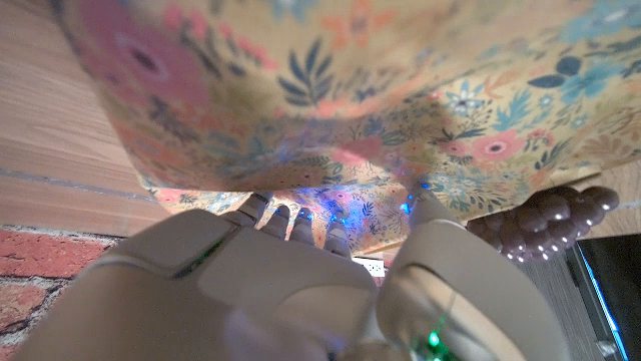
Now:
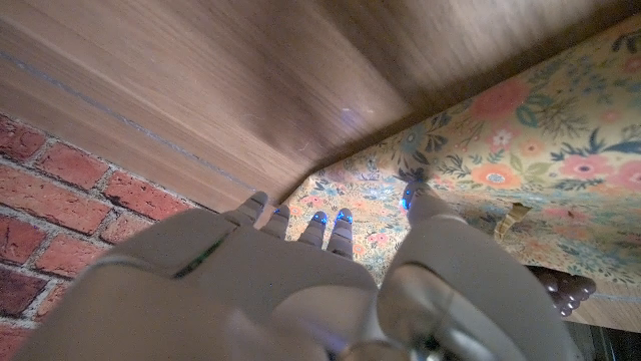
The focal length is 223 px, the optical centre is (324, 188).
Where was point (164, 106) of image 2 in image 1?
out of view
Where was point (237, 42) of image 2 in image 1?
out of view
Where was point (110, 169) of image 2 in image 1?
out of view
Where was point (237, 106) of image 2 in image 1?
out of view
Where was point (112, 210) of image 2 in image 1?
out of view
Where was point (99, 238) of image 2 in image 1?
out of view
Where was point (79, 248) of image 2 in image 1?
out of view
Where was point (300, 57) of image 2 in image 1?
out of view
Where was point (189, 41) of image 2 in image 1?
out of view
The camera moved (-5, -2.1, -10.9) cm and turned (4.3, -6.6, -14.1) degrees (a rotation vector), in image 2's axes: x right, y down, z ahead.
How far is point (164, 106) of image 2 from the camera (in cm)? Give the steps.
Match in image 1: out of view, so can't triangulate
Depth ~ 22.6 cm
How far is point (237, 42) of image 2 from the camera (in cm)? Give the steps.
Match in image 1: out of view, so can't triangulate
Depth ~ 14.2 cm
